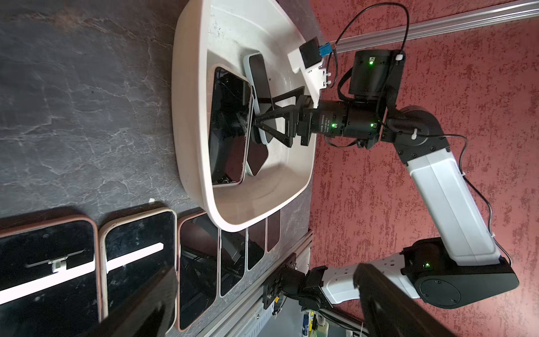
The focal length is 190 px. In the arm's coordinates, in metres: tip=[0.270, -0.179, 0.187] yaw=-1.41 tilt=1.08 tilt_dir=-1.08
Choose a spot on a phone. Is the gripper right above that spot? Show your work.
Phone: pixel (231, 111)
Spot straight below the gripper: (107, 206)
Gap right in the picture ≈ 0.144 m
Gap up in the picture ≈ 0.091 m
Picture right, in the arm's axes = (cos(yaw), sin(yaw)) = (cos(-1.41), sin(-1.41)) = (0.160, -0.987)
Picture up, in the arm's axes = (-sin(yaw), cos(yaw)) = (0.987, 0.160)
Move = gap right × picture right + gap up × picture up = 0.144 × (0.160, -0.987) + 0.091 × (0.987, 0.160) = (0.113, -0.128) m
Target = tip + move = (0.270, -0.179) + (0.113, -0.128) = (0.383, -0.307) m
Length of the move = √(0.113² + (-0.128)²) = 0.171 m
Lined up (within 0.02 m)? 0.171 ≥ 0.02, so no
